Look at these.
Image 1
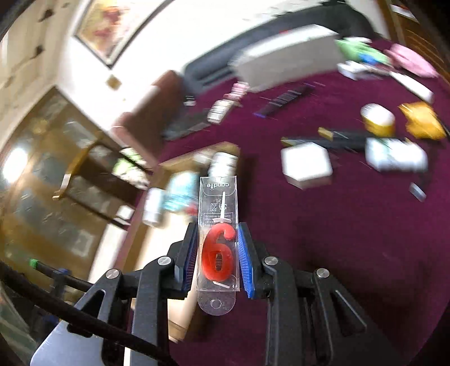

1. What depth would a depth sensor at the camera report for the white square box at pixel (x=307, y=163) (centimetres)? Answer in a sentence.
Looking through the camera, the white square box at pixel (x=307, y=163) is about 19.7 centimeters away.
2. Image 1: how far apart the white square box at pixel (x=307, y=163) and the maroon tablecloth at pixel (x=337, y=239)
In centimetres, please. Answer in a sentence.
The maroon tablecloth at pixel (x=337, y=239) lies at a distance from the white square box at pixel (x=307, y=163) of about 10.1 centimeters.
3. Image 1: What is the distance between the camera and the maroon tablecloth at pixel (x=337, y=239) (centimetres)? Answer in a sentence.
From where the picture was taken, the maroon tablecloth at pixel (x=337, y=239) is about 14.4 centimeters away.
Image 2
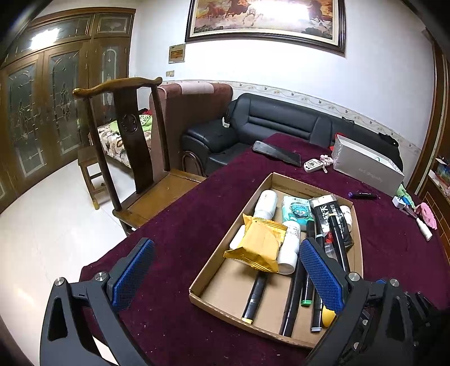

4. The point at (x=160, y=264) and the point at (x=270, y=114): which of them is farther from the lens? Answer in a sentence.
Given the point at (x=160, y=264) and the point at (x=270, y=114), the farther one from the lens is the point at (x=270, y=114).
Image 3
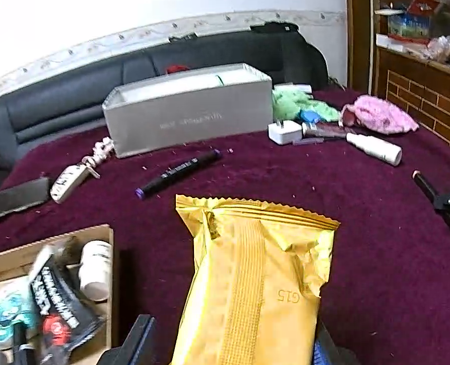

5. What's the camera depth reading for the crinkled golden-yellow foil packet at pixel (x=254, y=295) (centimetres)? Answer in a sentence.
As far as I can tell, the crinkled golden-yellow foil packet at pixel (x=254, y=295) is 9.1 centimeters from the camera.
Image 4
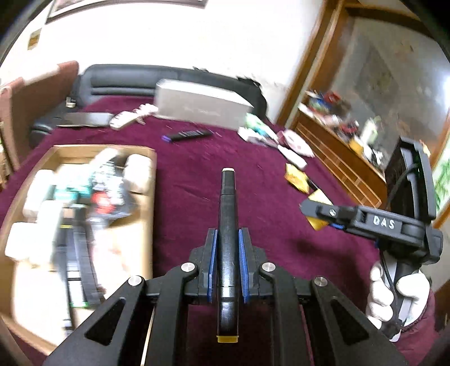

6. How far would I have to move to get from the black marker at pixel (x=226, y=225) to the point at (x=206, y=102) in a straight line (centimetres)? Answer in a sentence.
The distance of the black marker at pixel (x=226, y=225) from the point at (x=206, y=102) is about 43.7 centimeters.
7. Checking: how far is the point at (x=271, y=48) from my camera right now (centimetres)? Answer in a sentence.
The z-distance from the camera to the point at (x=271, y=48) is 129.9 centimeters.
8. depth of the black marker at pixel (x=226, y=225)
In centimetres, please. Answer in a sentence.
Relative to the camera, the black marker at pixel (x=226, y=225) sits at a depth of 12.3 centimeters.
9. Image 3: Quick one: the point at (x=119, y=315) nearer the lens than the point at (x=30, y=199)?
Yes.
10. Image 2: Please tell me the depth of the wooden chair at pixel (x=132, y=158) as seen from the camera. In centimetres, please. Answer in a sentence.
The depth at the wooden chair at pixel (x=132, y=158) is 62.5 centimeters.
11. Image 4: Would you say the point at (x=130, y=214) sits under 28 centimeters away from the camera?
Yes.
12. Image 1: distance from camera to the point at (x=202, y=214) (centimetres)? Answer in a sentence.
The depth of the point at (x=202, y=214) is 12.4 centimeters.
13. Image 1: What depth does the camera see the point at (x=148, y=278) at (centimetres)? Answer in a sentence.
The distance from the camera to the point at (x=148, y=278) is 6.4 centimeters.
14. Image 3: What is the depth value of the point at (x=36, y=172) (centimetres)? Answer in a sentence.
Along the camera's viewing axis, the point at (x=36, y=172) is 54.4 centimeters out.
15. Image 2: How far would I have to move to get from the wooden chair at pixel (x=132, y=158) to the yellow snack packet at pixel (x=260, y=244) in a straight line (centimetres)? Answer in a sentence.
The yellow snack packet at pixel (x=260, y=244) lies at a distance from the wooden chair at pixel (x=132, y=158) of about 63.8 centimeters.
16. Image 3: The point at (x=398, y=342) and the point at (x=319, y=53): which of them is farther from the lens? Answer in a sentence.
Between the point at (x=319, y=53) and the point at (x=398, y=342), the one that lies farther from the camera is the point at (x=319, y=53).
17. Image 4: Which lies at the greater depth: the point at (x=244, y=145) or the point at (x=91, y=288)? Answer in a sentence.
Measured from the camera, the farther of the point at (x=244, y=145) and the point at (x=91, y=288) is the point at (x=244, y=145).
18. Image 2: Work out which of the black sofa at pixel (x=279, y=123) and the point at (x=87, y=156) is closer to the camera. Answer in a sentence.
Checking the black sofa at pixel (x=279, y=123) against the point at (x=87, y=156), the one with less depth is the point at (x=87, y=156).
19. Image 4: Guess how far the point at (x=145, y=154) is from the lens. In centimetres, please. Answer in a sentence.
The depth of the point at (x=145, y=154) is 25.9 centimeters.
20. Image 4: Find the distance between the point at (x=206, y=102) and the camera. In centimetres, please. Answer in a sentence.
The point at (x=206, y=102) has a depth from the camera of 45.3 centimeters.
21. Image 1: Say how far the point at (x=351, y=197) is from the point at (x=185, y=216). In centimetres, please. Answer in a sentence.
Between the point at (x=351, y=197) and the point at (x=185, y=216), the distance is 25.7 centimeters.
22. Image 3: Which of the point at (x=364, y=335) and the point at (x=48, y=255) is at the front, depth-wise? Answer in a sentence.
Of the point at (x=364, y=335) and the point at (x=48, y=255), the shallower in depth is the point at (x=364, y=335).
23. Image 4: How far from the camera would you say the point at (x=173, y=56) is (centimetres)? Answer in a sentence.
Measured from the camera, the point at (x=173, y=56) is 118.6 centimeters away.
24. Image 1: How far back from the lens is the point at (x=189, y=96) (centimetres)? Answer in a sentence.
The distance from the camera to the point at (x=189, y=96) comes out to 151.2 centimeters.
